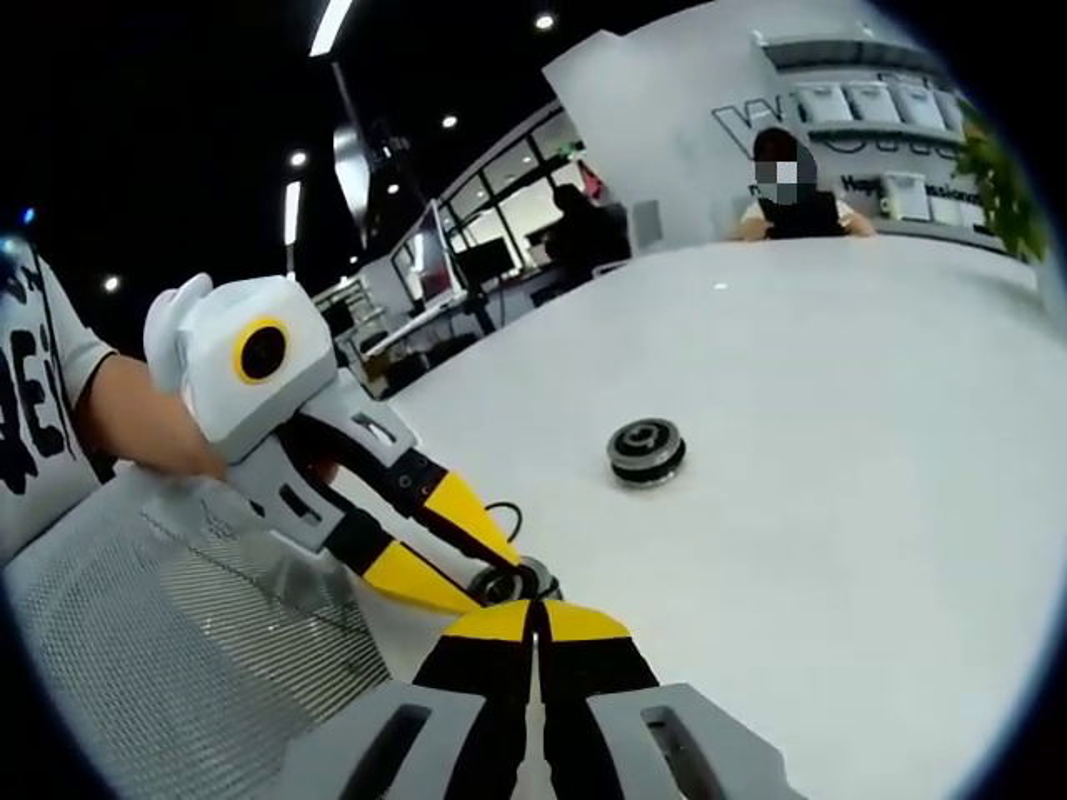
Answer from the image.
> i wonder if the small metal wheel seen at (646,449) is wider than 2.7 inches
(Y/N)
N
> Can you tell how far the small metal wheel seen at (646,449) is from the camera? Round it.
18 centimeters
